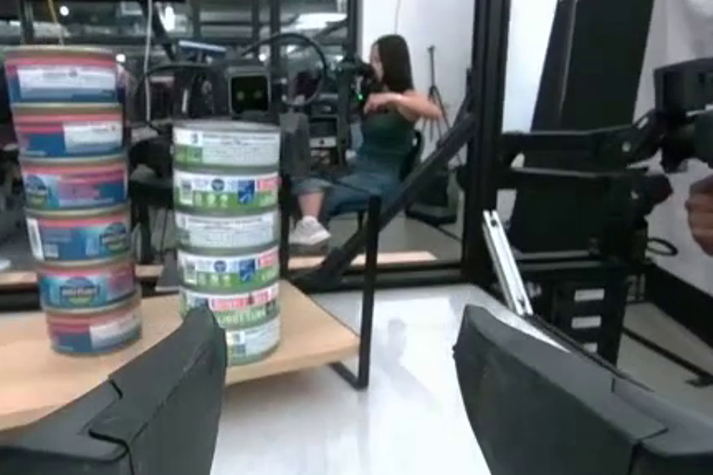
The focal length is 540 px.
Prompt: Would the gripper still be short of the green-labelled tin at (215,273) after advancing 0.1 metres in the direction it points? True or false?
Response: true

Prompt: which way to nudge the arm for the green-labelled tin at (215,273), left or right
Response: Left, judging by the image.

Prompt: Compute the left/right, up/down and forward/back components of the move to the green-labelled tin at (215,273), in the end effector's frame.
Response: Go 0.068 metres left, 0.107 metres down and 0.286 metres forward.

